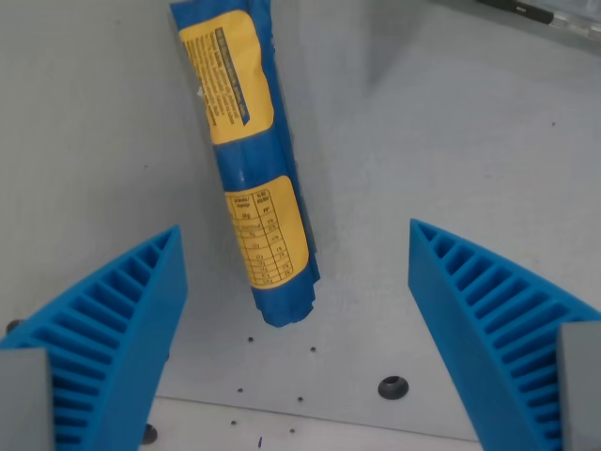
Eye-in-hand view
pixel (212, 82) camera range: 230 mm
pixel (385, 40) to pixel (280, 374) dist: 191 mm
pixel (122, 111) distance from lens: 262 mm
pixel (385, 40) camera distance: 250 mm
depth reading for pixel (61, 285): 299 mm
